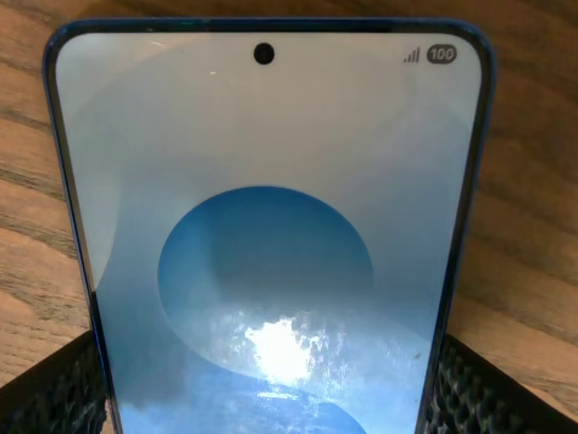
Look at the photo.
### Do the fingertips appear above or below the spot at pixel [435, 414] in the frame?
Above

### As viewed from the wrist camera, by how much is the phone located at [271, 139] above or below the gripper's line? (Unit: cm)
Up 5.4 cm

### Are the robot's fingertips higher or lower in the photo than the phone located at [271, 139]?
Lower

